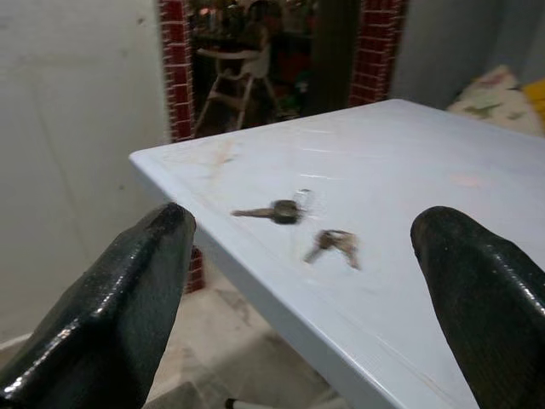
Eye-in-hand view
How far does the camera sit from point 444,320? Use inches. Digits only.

3.4

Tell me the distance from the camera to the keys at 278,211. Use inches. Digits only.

15.4

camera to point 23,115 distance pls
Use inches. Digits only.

31.6

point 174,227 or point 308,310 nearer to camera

point 174,227

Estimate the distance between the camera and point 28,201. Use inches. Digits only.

33.4

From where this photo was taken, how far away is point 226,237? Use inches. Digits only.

14.3

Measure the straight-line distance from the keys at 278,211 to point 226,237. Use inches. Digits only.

2.6

